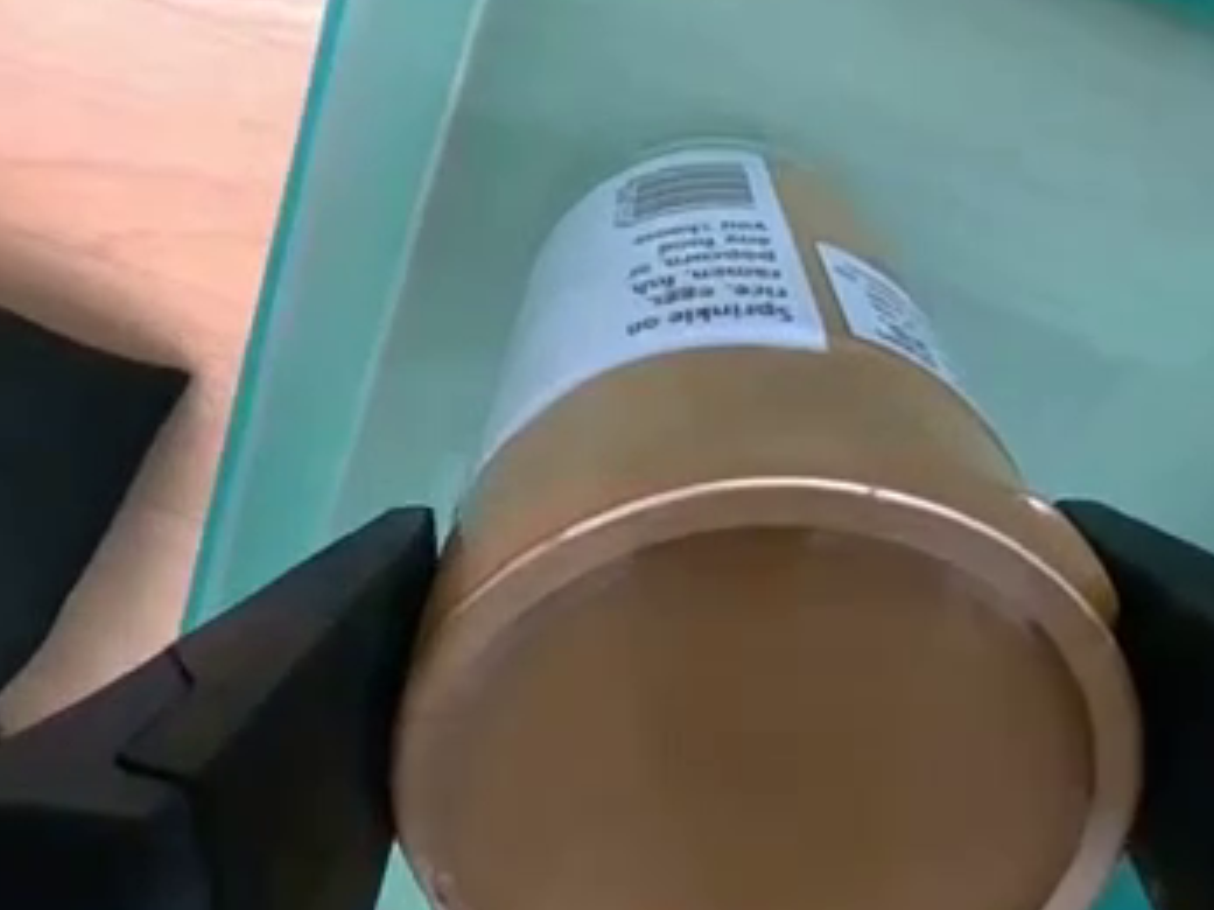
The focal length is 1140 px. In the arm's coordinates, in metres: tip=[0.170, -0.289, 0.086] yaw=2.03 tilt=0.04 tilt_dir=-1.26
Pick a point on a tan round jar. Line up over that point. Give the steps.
Tan round jar: at (753, 617)
Where the gripper would land: (744, 551)
Error right in the picture ≈ 0.000 m
Error up in the picture ≈ 0.006 m (measured in the arm's xy plane; from this camera angle, the point appears below the landing spot)
Picture right, in the arm's axes = (cos(yaw), sin(yaw)) = (cos(2.03), sin(2.03)) = (-0.443, 0.896)
Picture up, in the arm's axes = (-sin(yaw), cos(yaw)) = (-0.896, -0.443)
Move = error right × picture right + error up × picture up = 0.000 × (-0.443, 0.896) + 0.006 × (-0.896, -0.443) = (-0.005, -0.003) m
New position = tip + move = (0.170, -0.289) + (-0.005, -0.003) = (0.165, -0.292) m
Length of the move = √((-0.005)² + (-0.003)²) = 0.006 m
Lined up before moving (within 0.02 m)? 0.006 < 0.02, so yes
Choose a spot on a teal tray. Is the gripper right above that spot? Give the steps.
Teal tray: at (1191, 183)
Where the gripper would land: (744, 551)
Error right in the picture ≈ 0.079 m
Error up in the picture ≈ 0.017 m
Picture right, in the arm's axes = (cos(yaw), sin(yaw)) = (cos(2.03), sin(2.03)) = (-0.443, 0.896)
Picture up, in the arm's axes = (-sin(yaw), cos(yaw)) = (-0.896, -0.443)
Move = error right × picture right + error up × picture up = 0.079 × (-0.443, 0.896) + 0.017 × (-0.896, -0.443) = (-0.050, 0.063) m
New position = tip + move = (0.170, -0.289) + (-0.050, 0.063) = (0.120, -0.226) m
Length of the move = √((-0.050)² + 0.063²) = 0.080 m
Lined up (within 0.02 m)? 0.080 ≥ 0.02, so no
